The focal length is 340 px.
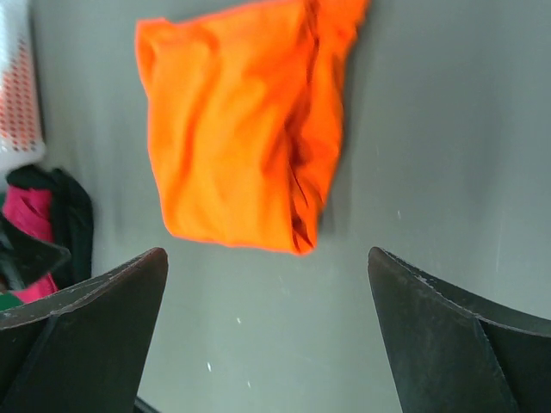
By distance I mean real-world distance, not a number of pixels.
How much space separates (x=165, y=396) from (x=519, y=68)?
1.721ft

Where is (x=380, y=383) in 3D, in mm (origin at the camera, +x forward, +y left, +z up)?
(268, -85, -139)

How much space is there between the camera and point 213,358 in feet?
1.28

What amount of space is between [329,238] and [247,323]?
0.14 m

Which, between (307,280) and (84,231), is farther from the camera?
(84,231)

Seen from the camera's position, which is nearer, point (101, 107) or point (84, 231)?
point (101, 107)

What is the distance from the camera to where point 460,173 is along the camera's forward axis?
0.703 ft

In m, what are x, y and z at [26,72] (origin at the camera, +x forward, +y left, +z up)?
(0.533, 0.399, 0.219)

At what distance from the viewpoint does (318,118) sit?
0.793 feet

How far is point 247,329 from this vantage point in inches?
13.75

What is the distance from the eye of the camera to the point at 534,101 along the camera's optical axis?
18.8cm

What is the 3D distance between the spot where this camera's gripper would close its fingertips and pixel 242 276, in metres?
0.20

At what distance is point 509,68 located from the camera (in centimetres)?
19.2

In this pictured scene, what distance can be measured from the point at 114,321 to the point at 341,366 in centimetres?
23.8

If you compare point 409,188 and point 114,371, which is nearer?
point 114,371

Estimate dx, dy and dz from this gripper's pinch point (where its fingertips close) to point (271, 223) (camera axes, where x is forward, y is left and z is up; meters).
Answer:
(0.099, -0.001, 0.010)

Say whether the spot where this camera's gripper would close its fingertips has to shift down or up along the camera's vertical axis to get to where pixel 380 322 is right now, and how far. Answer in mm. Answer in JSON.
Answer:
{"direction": "down", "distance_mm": 25}

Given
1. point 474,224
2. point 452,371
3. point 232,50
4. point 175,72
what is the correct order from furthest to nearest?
point 175,72 > point 232,50 > point 474,224 > point 452,371

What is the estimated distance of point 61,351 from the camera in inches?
2.92

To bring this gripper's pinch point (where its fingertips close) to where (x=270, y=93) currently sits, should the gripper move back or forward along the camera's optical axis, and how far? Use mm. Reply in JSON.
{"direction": "forward", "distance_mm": 84}

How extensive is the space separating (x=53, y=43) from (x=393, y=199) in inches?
21.91

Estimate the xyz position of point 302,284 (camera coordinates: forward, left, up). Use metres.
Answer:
(0.299, -0.024, -0.066)

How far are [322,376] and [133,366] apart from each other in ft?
0.76

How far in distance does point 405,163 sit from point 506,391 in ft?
0.62

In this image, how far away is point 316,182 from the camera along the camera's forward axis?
0.845 ft

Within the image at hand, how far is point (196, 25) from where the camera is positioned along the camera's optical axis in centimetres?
27.1

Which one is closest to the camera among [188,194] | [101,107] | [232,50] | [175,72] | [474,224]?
[474,224]
